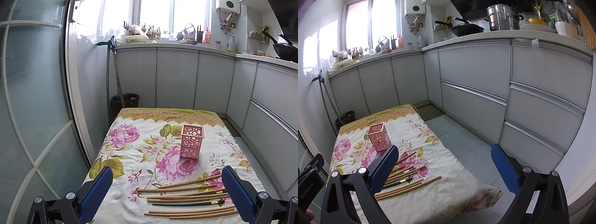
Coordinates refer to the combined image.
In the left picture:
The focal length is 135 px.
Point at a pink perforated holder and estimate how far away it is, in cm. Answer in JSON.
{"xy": [191, 143], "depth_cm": 45.1}
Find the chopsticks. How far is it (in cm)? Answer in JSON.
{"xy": [190, 200], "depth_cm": 32.7}
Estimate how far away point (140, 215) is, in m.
0.28
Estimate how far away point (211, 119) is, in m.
0.76
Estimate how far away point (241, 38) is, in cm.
126.4
